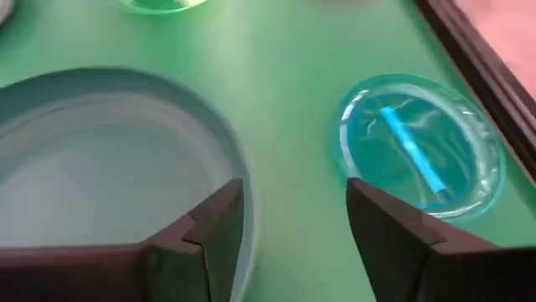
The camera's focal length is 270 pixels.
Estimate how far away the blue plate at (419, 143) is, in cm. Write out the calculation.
Actual size ≈ 16.0 cm
Edge pixels: (339, 105), (503, 181)
Size in the image = √((503 - 339)² + (181 - 105)²) = 181 px
Distance from the camera = focal length × actual size / size in the image = 270 × 16.0 / 181 = 23.9 cm
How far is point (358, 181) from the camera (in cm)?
10.0
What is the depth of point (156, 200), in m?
0.21
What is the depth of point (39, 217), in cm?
20.2
